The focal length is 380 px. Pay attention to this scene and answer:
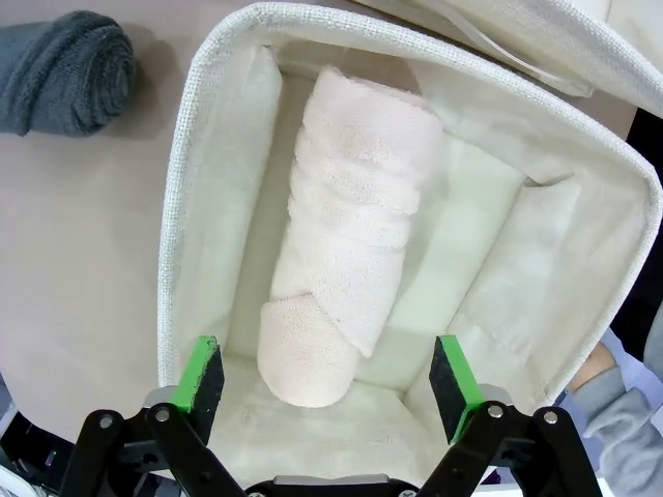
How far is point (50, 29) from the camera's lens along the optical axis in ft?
0.452

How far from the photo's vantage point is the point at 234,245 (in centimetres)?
22.8

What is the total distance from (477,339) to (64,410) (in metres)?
0.497

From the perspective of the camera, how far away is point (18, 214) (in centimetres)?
25.1

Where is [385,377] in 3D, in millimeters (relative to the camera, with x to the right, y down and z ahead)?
(50, 112, 334)

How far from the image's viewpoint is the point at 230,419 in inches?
10.44

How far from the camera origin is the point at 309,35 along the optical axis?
122 mm

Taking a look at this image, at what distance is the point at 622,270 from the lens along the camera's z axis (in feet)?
0.537

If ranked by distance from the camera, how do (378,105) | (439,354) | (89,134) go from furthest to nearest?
(89,134) > (378,105) > (439,354)

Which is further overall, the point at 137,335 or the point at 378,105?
the point at 137,335

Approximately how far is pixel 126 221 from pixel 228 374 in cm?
15.0

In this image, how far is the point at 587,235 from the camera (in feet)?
0.657

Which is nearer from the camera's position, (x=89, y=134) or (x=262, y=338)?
(x=89, y=134)

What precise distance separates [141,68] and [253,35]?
0.139 m

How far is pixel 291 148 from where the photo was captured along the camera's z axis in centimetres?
23.6

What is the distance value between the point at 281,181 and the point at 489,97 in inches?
5.83

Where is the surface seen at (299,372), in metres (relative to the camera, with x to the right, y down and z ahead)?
(-0.021, 0.074, 0.233)

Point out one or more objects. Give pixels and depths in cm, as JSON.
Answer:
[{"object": "pale pink towel", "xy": [347, 273], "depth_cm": 19.7}]
